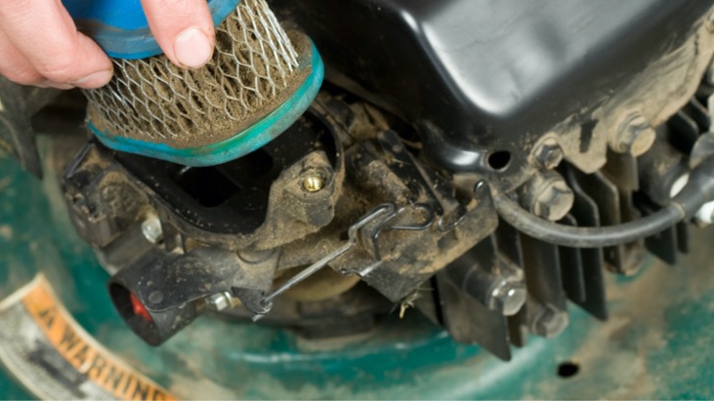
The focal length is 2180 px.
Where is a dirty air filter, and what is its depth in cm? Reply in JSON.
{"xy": [200, 95], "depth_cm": 66.6}
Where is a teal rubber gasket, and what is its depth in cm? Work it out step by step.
Location: (234, 141)
Edge pixels: (117, 150), (321, 85)
Size in pixels = sqrt((321 - 117)^2 + (150 - 85)^2) = 214 px
Real size: about 6.6 cm
Depth = focal length * real size / size in pixels = 2180 * 6.6 / 214 = 67.2 cm
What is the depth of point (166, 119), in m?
0.676
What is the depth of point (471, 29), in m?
0.719
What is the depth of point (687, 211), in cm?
78.4
